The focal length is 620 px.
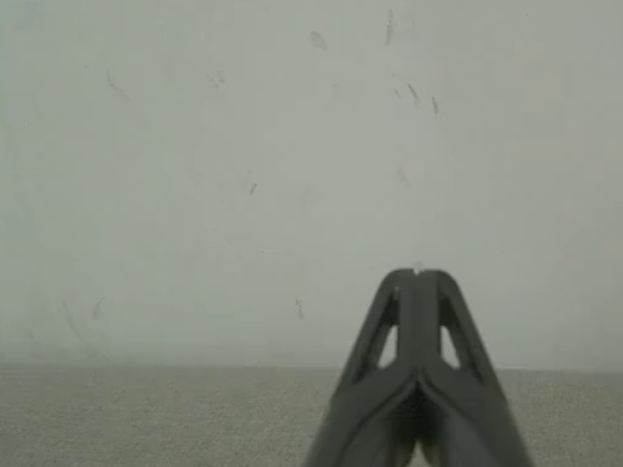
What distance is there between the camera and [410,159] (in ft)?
1.724

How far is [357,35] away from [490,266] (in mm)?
232

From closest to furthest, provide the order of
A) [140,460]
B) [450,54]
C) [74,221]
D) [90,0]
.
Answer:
[140,460] < [450,54] < [90,0] < [74,221]

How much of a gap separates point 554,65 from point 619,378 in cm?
24.3

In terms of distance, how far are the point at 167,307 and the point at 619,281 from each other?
0.449 metres

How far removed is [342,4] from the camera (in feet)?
1.613

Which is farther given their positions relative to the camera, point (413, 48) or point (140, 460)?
point (413, 48)

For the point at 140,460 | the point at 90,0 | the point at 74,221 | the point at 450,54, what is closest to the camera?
the point at 140,460

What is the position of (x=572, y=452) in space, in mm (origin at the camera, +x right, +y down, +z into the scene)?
(155, 132, 352)

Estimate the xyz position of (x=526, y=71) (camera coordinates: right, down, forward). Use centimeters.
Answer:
(16.9, -12.8, 46.5)

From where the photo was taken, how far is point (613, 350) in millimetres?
537

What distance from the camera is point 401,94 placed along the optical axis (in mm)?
505

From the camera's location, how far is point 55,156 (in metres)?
0.642

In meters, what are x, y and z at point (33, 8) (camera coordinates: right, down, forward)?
(-0.243, -0.200, 0.584)

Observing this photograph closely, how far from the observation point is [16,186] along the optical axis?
26.48 inches

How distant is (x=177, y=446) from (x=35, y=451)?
9.1 cm

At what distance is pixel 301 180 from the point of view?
567 millimetres

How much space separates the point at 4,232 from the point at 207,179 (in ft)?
0.816

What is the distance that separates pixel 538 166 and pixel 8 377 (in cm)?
46.3

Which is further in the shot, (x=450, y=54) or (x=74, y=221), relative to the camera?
(x=74, y=221)

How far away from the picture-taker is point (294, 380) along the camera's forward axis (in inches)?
18.84

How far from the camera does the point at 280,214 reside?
23.18 inches

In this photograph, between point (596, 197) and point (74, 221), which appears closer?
point (596, 197)
